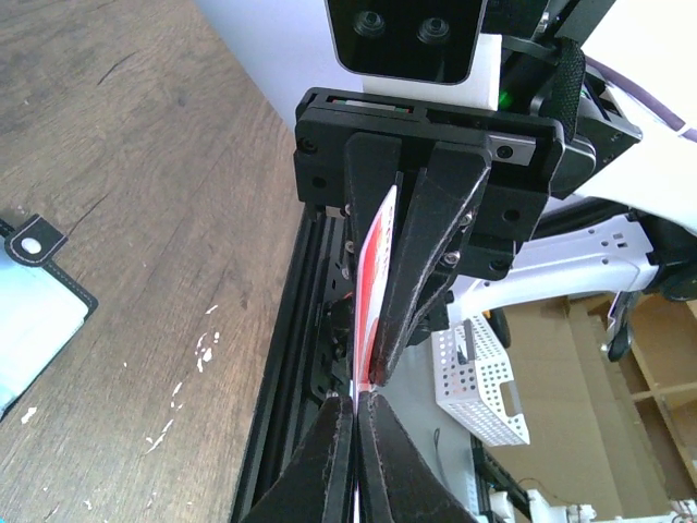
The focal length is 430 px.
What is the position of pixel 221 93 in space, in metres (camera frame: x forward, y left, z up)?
(0.493, 0.153, 0.200)

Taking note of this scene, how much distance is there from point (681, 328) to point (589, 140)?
12.477 feet

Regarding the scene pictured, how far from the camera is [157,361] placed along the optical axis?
303mm

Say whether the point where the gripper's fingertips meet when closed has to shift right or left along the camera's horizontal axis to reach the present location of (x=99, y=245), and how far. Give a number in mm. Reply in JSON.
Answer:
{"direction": "left", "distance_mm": 177}

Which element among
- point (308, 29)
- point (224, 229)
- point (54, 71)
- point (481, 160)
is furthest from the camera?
point (308, 29)

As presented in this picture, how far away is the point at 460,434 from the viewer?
76.9 centimetres

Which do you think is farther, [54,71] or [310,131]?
[54,71]

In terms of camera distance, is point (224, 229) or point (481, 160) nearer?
point (481, 160)

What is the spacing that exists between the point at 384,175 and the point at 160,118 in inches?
13.01

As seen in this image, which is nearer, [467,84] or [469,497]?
[467,84]

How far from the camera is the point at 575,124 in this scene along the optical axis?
0.22 metres

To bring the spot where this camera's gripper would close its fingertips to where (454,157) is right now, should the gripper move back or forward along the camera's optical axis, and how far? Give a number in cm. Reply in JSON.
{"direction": "forward", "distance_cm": 4.7}

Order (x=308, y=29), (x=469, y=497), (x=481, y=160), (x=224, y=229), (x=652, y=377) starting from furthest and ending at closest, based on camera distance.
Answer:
1. (x=652, y=377)
2. (x=469, y=497)
3. (x=308, y=29)
4. (x=224, y=229)
5. (x=481, y=160)

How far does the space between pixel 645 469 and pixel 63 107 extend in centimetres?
344.8

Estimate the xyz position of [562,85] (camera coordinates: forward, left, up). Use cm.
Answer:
(20.6, -10.2, 8.8)

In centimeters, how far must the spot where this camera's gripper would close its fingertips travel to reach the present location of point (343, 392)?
39.7

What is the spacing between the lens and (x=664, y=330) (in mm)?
3234

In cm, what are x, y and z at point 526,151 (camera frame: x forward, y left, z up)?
(15.6, -6.4, 4.2)

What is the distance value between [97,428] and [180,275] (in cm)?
13.2

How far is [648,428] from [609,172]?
11.537 ft

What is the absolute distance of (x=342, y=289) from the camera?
0.56 meters

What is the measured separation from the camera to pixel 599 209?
1.830 feet

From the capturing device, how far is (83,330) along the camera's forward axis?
0.872 ft

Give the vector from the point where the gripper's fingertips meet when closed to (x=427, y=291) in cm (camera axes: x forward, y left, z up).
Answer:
(6.8, -2.8, 2.5)

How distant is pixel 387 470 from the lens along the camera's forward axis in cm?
6.1

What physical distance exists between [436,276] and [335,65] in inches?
20.49

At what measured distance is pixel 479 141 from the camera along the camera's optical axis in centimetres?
14.6
